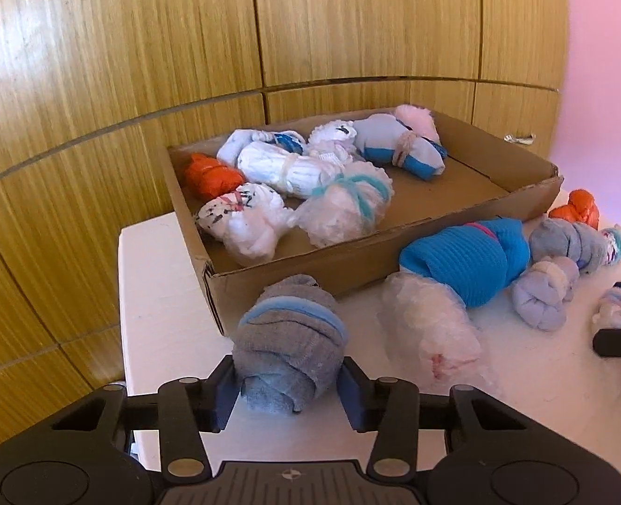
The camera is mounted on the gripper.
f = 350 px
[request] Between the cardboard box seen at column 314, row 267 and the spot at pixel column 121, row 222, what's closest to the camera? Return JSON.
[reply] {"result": "cardboard box seen at column 314, row 267"}
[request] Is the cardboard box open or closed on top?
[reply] Open on top
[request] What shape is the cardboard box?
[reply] Rectangular and shallow
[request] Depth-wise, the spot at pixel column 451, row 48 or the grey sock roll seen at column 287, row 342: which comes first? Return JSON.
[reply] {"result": "grey sock roll seen at column 287, row 342"}
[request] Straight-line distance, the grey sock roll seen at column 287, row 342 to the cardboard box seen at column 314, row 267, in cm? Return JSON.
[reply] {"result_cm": 5.9}
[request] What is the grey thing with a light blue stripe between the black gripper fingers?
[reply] It looks like a rolled-up bundle of grey fabric, possibly a sock.
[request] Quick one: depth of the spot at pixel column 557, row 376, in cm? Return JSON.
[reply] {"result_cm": 14.3}
